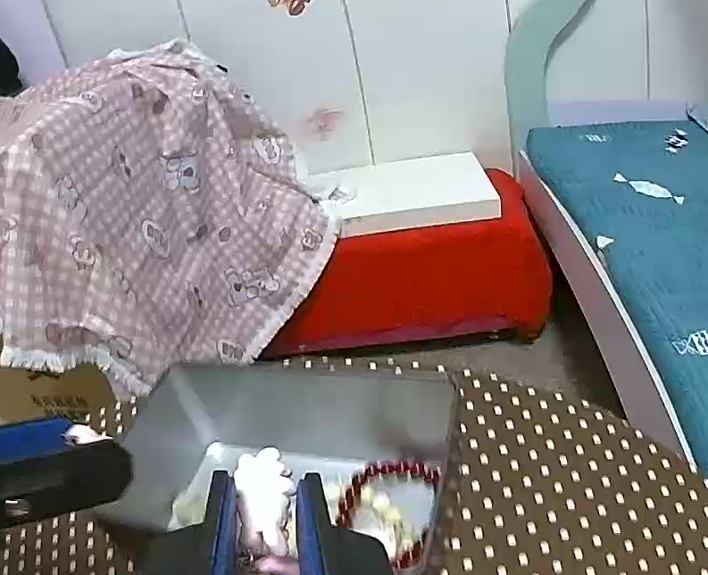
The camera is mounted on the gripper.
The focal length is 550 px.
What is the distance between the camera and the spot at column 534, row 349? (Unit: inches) Somewhere near 52.8 in.
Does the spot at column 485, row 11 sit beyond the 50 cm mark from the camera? yep
